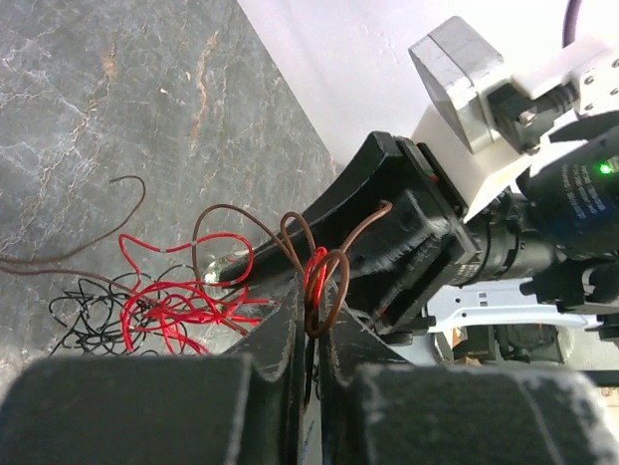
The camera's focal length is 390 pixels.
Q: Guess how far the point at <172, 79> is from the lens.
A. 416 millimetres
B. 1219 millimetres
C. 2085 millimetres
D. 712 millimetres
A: A. 416 millimetres
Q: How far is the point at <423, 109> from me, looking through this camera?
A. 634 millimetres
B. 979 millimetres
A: A. 634 millimetres
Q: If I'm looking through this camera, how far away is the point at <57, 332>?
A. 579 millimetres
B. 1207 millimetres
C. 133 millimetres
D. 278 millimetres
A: D. 278 millimetres
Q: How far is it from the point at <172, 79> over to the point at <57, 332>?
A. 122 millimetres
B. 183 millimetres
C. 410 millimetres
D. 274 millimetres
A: D. 274 millimetres
